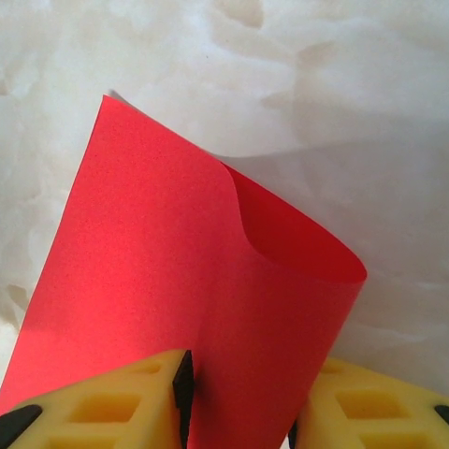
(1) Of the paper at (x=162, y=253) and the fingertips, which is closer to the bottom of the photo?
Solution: the fingertips
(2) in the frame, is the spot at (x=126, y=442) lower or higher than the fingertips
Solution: lower
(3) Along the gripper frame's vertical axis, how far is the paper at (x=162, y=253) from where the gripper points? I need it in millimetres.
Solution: up: 22
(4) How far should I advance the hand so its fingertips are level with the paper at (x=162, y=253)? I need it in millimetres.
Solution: 20
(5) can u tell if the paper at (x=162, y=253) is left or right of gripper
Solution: left
